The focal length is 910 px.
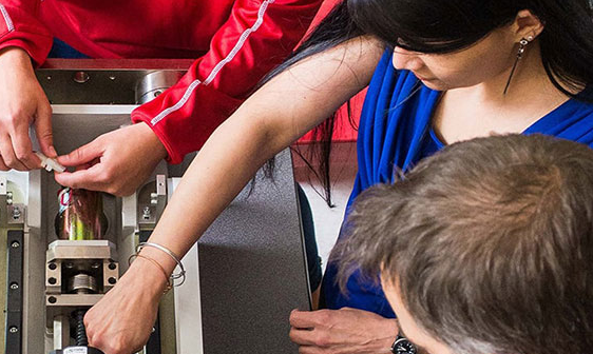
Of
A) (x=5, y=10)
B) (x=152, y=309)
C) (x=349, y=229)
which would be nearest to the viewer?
(x=349, y=229)

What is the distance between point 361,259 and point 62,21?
40.7 inches

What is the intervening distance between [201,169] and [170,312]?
0.21 meters

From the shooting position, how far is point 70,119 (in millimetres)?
1344

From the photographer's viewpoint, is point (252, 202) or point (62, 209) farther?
point (252, 202)

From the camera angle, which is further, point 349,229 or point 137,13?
point 137,13

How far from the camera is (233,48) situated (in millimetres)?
1451

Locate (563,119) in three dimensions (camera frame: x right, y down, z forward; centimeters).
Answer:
(34, -7, 115)

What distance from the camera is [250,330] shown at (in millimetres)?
1383

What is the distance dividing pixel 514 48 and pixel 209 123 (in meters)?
0.52

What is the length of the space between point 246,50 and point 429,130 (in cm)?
34

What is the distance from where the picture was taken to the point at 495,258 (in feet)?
2.42

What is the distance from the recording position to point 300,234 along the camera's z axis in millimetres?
1503

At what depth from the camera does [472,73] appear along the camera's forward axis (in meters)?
1.10

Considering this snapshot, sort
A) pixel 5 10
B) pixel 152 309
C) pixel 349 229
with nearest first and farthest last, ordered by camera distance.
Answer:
pixel 349 229 < pixel 152 309 < pixel 5 10

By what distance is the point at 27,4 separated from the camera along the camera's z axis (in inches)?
56.6

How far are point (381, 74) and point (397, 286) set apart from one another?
1.85 ft

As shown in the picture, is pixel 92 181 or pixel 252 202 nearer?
pixel 92 181

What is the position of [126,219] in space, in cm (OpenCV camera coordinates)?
(-24, 6, 131)

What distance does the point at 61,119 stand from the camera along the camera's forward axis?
1.34 meters

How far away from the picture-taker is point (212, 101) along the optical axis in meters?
1.42

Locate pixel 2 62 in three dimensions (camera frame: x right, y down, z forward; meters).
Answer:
(-0.44, -0.17, 1.36)

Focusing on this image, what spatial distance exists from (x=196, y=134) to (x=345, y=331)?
0.37 m
